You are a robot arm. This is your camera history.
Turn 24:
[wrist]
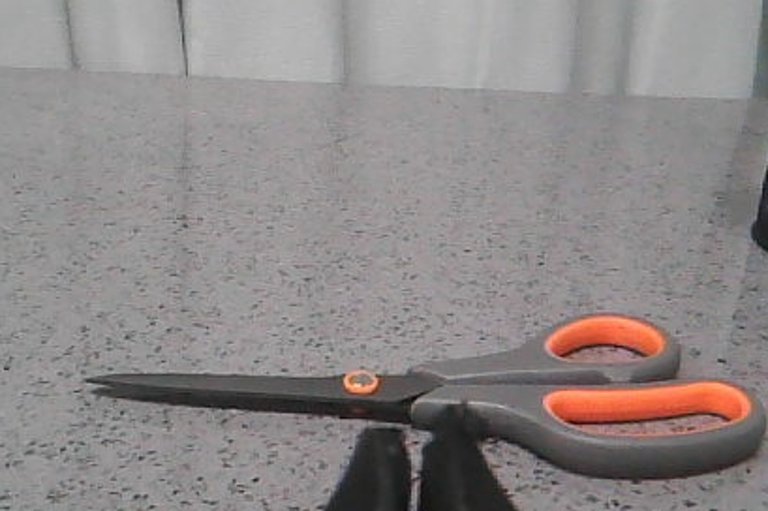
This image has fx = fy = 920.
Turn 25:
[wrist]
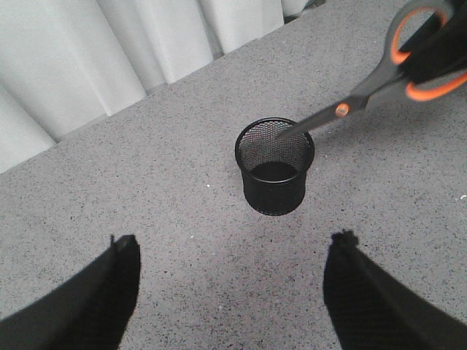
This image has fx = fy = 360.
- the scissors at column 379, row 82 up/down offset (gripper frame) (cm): up 2.7
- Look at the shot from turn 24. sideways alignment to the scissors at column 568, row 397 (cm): right 4.7
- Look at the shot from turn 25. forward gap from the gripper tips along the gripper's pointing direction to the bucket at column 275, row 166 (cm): 35.9
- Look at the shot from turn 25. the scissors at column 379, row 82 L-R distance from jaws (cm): right 12.4
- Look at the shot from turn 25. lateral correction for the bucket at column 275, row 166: right
